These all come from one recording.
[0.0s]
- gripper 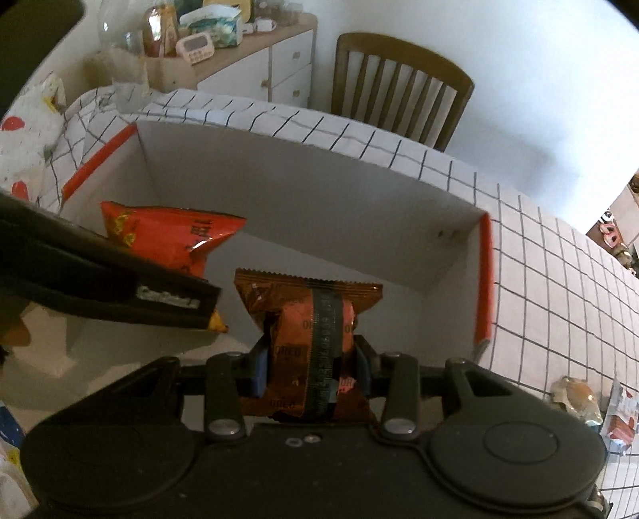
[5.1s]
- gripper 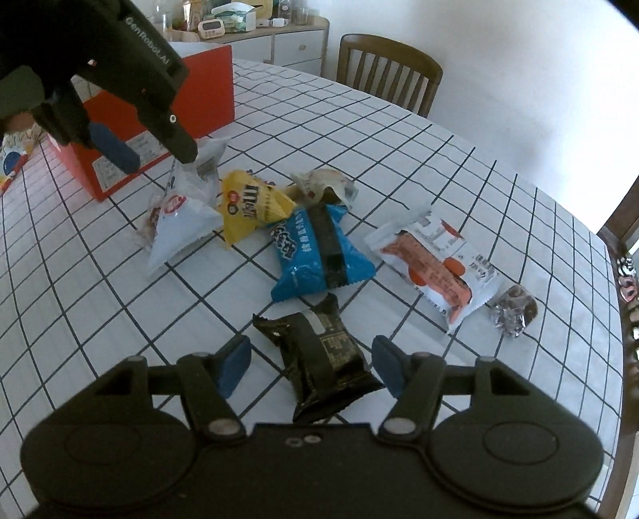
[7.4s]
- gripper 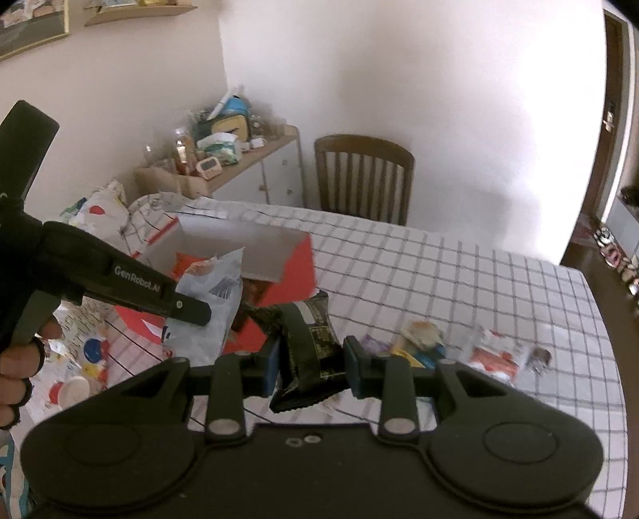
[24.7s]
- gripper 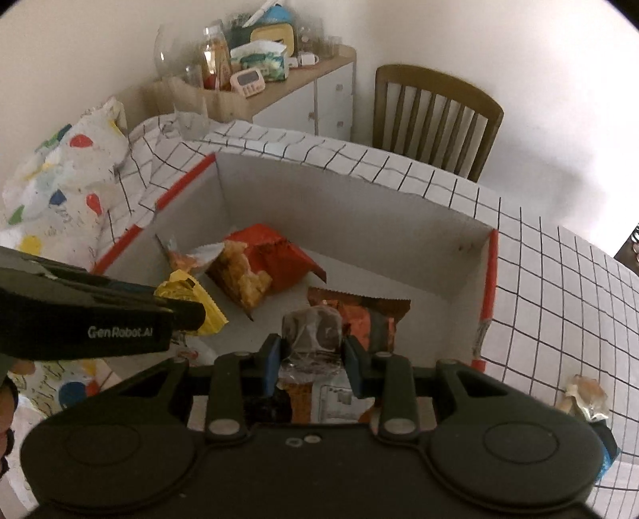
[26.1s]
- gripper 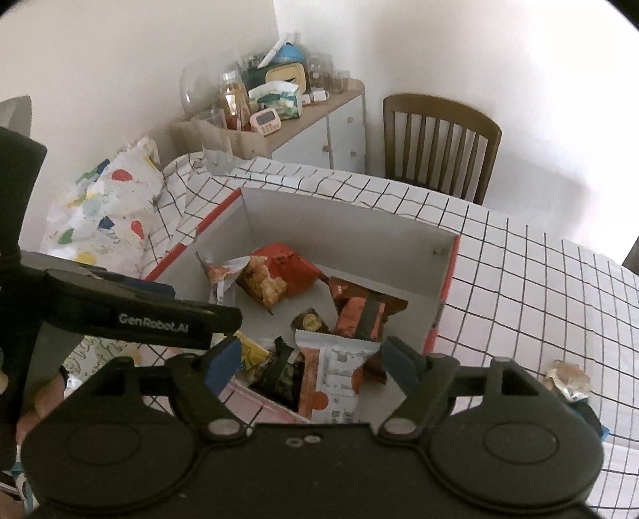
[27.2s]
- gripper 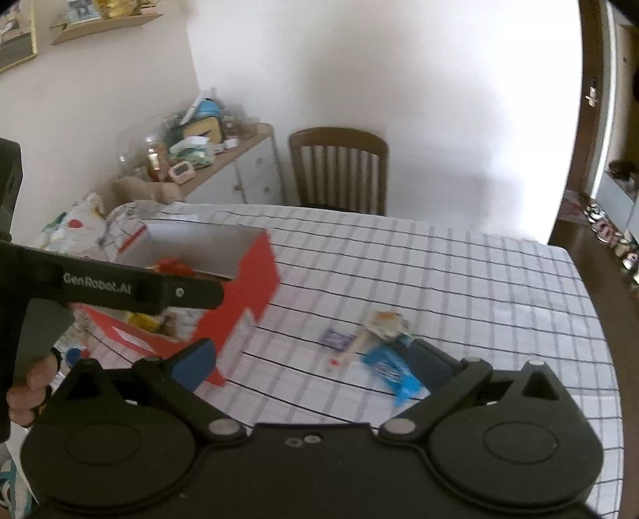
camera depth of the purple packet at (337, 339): 0.371 m
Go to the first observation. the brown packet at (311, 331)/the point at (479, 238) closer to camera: the brown packet at (311, 331)
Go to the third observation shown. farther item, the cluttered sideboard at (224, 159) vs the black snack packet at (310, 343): the cluttered sideboard
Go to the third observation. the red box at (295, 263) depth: 0.387 m
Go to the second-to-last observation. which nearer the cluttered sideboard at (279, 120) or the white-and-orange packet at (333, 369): the white-and-orange packet
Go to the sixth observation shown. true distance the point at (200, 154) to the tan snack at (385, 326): 0.812 m
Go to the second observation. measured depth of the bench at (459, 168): 0.317 m
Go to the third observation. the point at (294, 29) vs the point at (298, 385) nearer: the point at (298, 385)
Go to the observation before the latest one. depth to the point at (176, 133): 0.691 m
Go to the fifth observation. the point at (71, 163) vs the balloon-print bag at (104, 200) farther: the point at (71, 163)
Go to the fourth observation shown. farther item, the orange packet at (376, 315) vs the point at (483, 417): the orange packet at (376, 315)
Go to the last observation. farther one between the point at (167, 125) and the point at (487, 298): the point at (167, 125)
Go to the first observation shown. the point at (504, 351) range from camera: 0.215 m
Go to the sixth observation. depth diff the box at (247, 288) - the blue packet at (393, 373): 0.073 m
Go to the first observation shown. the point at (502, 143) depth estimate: 0.780 m
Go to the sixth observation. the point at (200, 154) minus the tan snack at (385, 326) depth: 0.505 m
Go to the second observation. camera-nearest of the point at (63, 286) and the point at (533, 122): the point at (63, 286)
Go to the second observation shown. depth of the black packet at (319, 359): 0.141 m
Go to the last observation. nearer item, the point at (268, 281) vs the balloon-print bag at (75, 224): the point at (268, 281)
